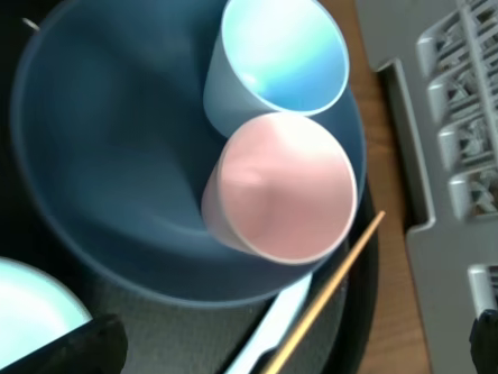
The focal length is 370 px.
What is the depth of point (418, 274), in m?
0.321
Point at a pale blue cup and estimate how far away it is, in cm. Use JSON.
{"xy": [278, 71], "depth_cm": 24.6}
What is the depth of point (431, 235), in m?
0.306
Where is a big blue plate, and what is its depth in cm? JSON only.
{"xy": [119, 144], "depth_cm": 22.7}
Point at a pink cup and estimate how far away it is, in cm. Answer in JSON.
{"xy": [280, 190], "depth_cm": 22.4}
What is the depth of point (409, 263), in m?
0.328
